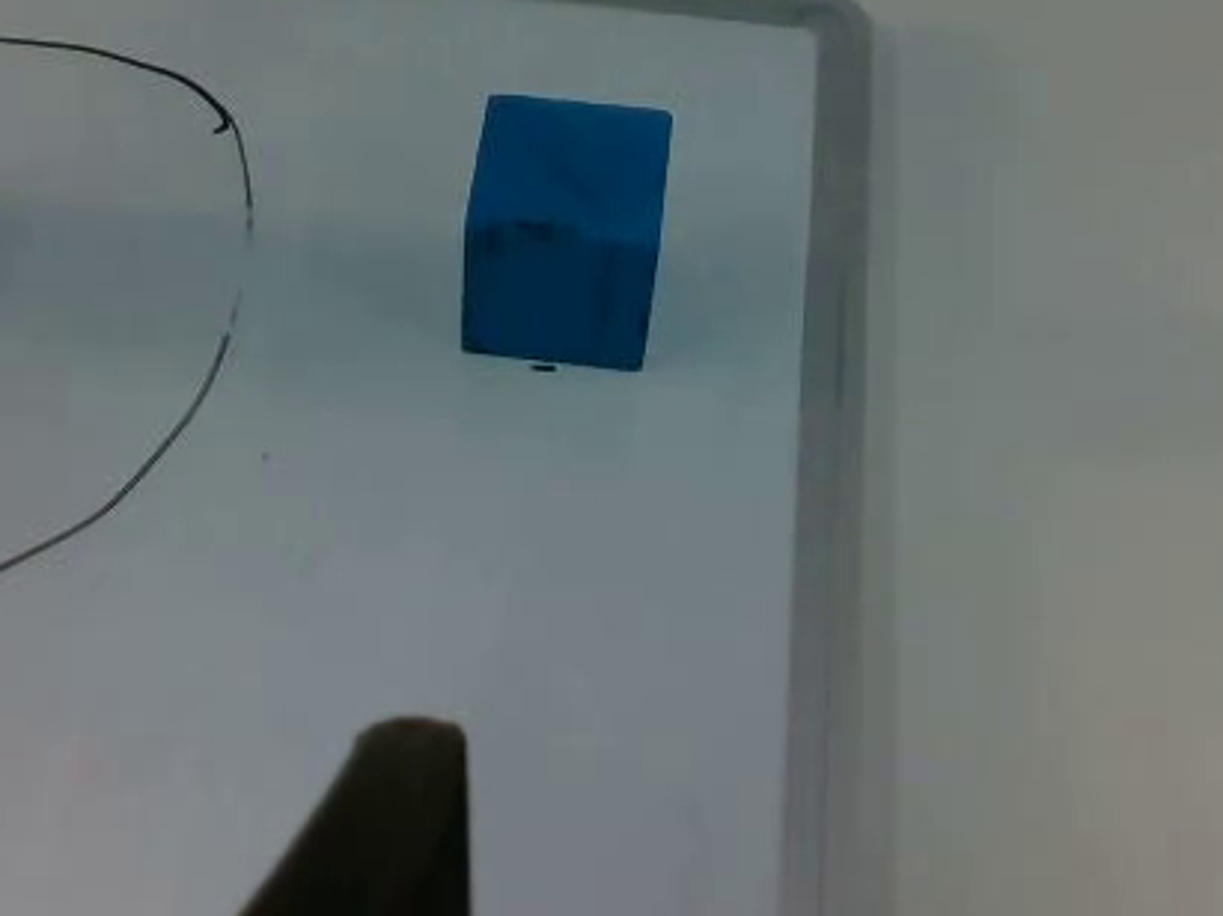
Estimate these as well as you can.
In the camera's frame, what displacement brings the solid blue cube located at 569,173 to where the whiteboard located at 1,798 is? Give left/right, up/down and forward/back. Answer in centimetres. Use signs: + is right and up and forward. (-12.5, -14.3, -5.8)
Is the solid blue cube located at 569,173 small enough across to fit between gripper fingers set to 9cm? Yes.
